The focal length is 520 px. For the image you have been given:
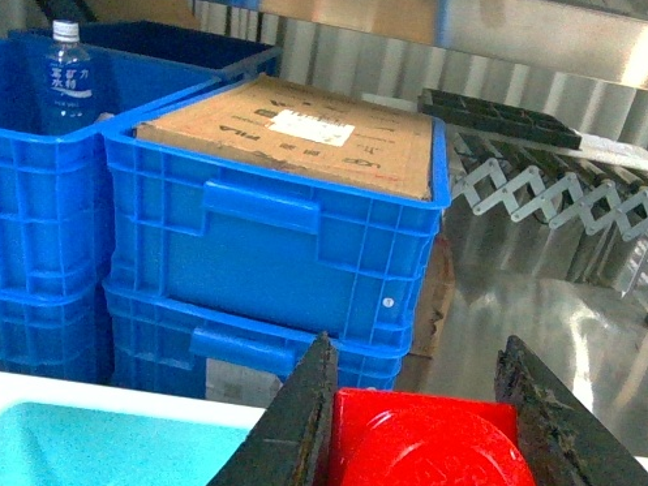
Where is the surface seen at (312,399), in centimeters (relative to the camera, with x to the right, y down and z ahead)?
(-0.2, 2.3, 7.9)

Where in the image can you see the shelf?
(399, 0)

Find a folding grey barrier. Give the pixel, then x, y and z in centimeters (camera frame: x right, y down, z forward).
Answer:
[569,201], at (67.9, -11.5, 139.4)

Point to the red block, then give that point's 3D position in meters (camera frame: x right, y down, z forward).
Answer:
(427,467), at (0.014, 0.030, 0.069)

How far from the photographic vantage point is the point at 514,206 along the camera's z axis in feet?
4.537

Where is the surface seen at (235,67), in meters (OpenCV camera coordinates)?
(-0.148, -0.297, 0.889)

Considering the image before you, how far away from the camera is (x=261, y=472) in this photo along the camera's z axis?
2.64 inches

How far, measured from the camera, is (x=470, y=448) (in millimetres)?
71

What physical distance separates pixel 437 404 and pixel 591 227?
1.496m

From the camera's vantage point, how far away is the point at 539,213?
4.628 ft

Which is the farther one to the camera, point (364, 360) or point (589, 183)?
point (589, 183)

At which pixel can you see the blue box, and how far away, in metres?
(59, 467), 0.349 metres

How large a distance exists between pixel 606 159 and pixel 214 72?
48.16 inches

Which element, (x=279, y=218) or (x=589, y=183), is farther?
(x=589, y=183)

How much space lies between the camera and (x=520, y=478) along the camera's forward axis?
0.074 meters

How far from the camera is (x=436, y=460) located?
70 millimetres

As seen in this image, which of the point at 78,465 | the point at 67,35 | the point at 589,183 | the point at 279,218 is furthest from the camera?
the point at 589,183

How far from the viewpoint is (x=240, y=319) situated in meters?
0.526

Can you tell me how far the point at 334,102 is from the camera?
0.782m

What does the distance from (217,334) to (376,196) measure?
0.709 ft

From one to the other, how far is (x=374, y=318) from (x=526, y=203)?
1.034m
